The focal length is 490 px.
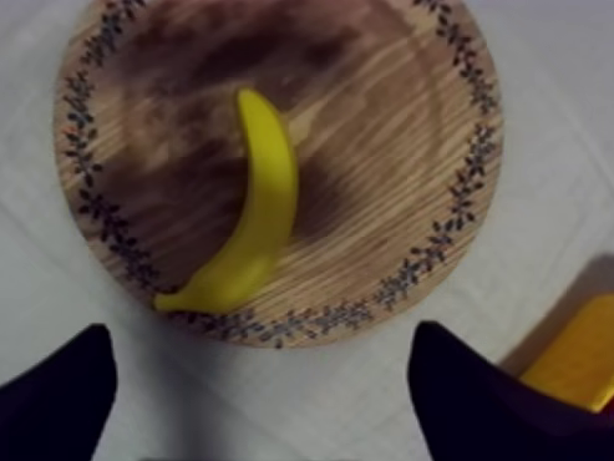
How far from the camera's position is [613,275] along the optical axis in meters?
0.365

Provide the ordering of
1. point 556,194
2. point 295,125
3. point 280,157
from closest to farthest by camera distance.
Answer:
point 280,157 < point 295,125 < point 556,194

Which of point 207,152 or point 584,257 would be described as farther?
point 584,257

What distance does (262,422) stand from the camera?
33.3cm

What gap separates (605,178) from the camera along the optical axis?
13.85 inches

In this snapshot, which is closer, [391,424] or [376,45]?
[376,45]

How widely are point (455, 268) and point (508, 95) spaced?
136 millimetres

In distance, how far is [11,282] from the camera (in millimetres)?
295

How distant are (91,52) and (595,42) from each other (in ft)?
1.291

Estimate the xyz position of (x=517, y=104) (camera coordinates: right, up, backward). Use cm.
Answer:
(15.9, 9.5, -33.2)

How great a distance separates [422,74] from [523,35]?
100mm

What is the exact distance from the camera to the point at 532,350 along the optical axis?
360mm

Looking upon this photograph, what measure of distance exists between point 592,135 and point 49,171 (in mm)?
414

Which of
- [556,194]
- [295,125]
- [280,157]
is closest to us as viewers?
[280,157]

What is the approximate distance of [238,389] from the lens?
0.327 m

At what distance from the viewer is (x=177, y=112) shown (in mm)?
298

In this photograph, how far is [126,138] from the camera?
292 millimetres

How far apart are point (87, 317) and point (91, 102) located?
0.145m

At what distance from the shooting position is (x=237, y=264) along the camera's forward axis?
27.9 centimetres

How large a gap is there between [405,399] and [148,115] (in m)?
0.274

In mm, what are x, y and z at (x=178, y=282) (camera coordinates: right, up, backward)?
(-83, -33, -304)

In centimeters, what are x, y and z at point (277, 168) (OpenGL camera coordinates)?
(-1.7, 3.6, -27.9)

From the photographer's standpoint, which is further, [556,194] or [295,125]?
[556,194]
